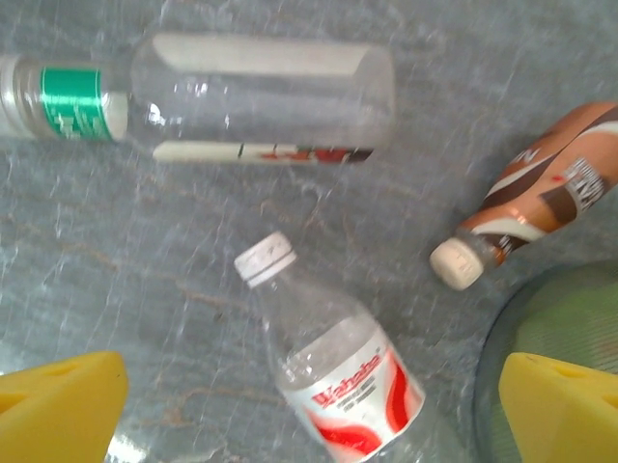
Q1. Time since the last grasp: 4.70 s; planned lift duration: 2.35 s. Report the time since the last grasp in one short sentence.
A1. The time since the last grasp is 4.70 s.

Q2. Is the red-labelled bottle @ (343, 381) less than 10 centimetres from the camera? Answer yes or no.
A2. No.

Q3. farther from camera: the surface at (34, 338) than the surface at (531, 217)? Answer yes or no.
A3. No.

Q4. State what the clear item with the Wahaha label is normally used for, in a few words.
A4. Holding a drink

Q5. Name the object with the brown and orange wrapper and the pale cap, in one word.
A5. Bottle

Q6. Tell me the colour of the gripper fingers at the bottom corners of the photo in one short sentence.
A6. The gripper fingers are yellow.

